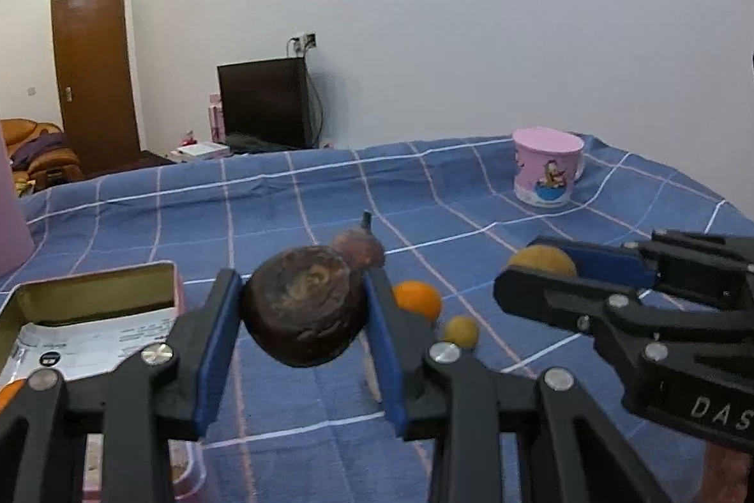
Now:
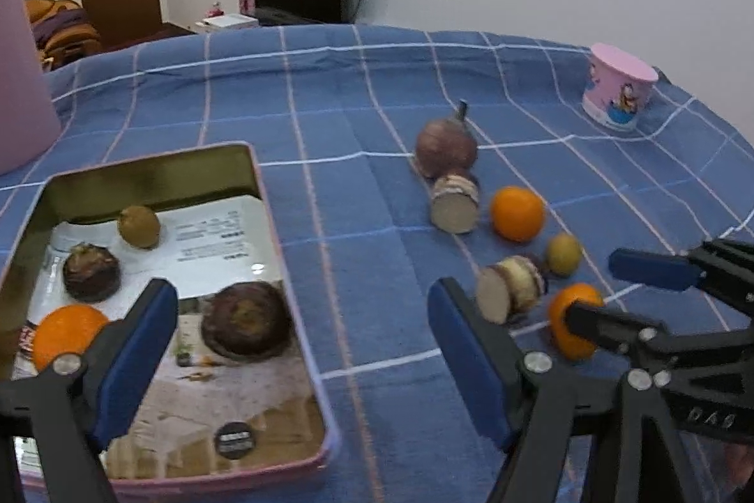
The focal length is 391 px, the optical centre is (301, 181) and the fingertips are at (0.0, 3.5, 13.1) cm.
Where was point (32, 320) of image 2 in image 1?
out of view
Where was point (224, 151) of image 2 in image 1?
[157, 269]
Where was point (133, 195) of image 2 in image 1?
[88, 304]
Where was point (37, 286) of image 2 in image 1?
[5, 369]
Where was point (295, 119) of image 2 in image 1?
[230, 242]
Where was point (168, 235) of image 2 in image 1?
[114, 337]
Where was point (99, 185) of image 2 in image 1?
[60, 295]
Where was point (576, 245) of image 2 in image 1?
[469, 323]
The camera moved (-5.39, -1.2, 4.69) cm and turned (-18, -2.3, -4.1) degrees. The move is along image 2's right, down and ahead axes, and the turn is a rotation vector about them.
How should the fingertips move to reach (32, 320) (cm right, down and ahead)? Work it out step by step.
In image 1: out of view, so can't triangulate
Depth by eye ~ 17.3 cm
Right of the camera ~ -15.2 cm
Down from the camera ~ 7.9 cm
From the fingertips = (right, down, depth) - fingertips = (-15.2, 7.9, 17.3) - (0.0, 3.5, 13.1) = (-15.2, 4.4, 4.2) cm
Between the fingers? no
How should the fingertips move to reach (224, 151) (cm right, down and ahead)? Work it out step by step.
In image 1: (157, 269)
Lens distortion: too large to triangulate
Depth by eye ~ 25.1 cm
Right of the camera = (x - centre x) * depth / focal length = (224 - 301) * 25.1 / 391 = -4.9 cm
Down from the camera = (y - centre y) * depth / focal length = (151 - 181) * 25.1 / 391 = -1.9 cm
From the fingertips = (right, down, depth) - fingertips = (-4.9, -1.9, 25.1) - (0.0, 3.5, 13.1) = (-4.9, -5.4, 12.0) cm
Between the fingers? no
